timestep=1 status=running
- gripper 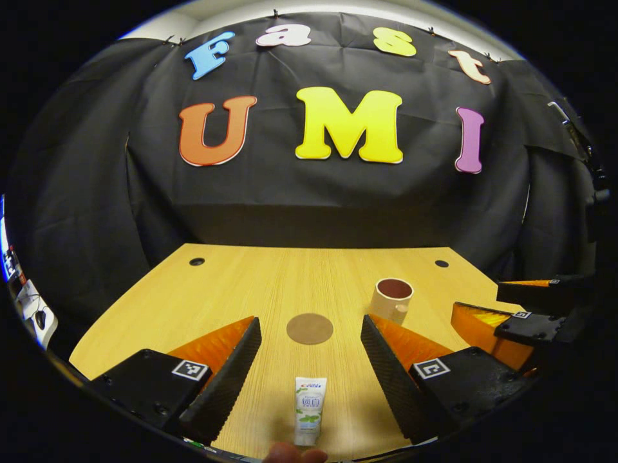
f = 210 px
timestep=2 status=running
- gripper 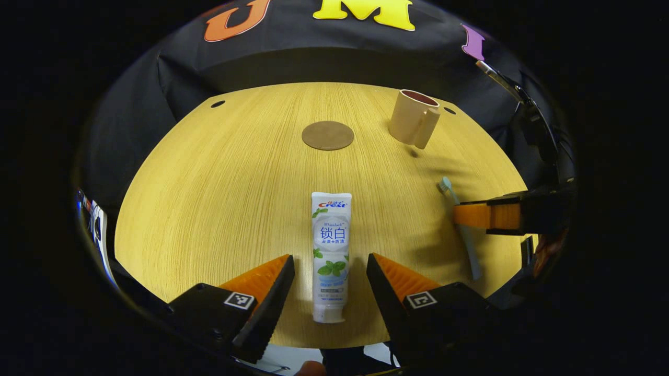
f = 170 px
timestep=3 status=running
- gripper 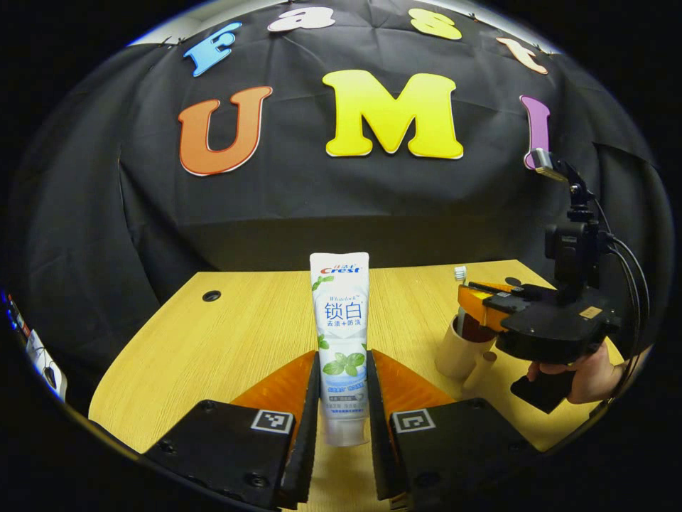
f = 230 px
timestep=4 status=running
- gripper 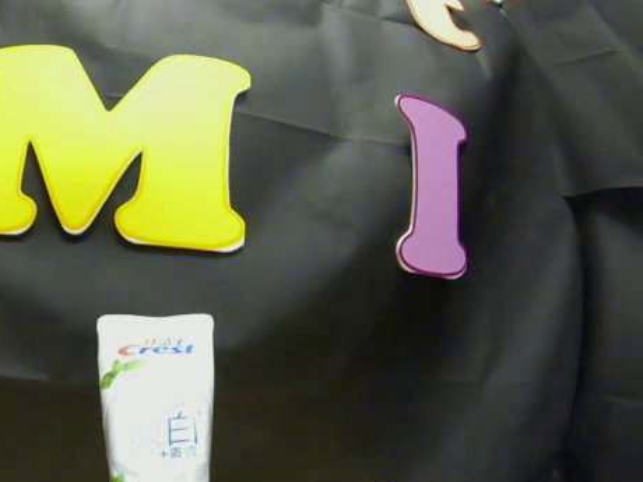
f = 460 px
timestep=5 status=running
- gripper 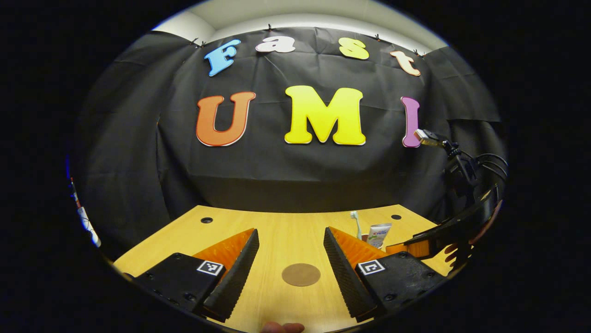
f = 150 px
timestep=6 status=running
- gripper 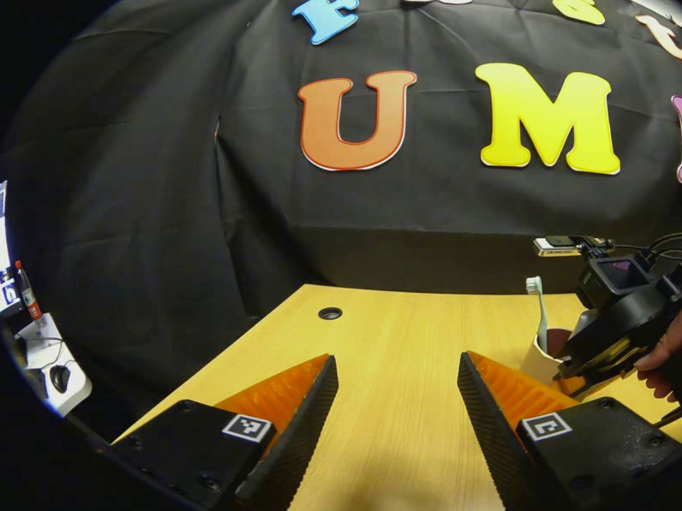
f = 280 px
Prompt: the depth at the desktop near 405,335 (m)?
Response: 0.471

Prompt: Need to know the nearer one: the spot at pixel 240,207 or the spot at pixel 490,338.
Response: spot at pixel 490,338

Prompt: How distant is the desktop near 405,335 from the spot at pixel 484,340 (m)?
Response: 0.147

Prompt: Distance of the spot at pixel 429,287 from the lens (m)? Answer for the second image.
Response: 0.074

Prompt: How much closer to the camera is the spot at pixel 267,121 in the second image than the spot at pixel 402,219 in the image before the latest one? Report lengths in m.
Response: 0.246

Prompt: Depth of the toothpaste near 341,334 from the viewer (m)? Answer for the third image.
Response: 0.120

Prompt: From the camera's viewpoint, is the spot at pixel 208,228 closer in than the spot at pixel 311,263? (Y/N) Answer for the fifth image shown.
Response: N.

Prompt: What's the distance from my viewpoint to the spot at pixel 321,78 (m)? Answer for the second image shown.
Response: 0.420

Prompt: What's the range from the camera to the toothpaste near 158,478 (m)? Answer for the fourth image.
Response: 0.099

